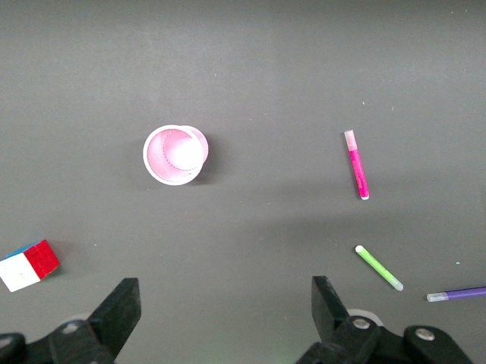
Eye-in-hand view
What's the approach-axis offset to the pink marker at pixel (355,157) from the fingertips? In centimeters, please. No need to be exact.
Approximately 37 centimeters.

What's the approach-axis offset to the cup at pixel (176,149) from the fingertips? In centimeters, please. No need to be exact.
Approximately 37 centimeters.

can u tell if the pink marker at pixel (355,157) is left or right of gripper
Right.

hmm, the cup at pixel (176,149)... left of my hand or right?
Left.

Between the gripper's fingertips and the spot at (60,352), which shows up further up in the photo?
The gripper's fingertips.

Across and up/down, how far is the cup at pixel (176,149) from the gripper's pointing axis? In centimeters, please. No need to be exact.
11 centimeters left and 9 centimeters up.

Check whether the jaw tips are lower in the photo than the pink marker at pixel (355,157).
Yes.

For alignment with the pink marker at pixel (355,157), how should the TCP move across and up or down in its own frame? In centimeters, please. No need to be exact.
21 centimeters right and 8 centimeters up.

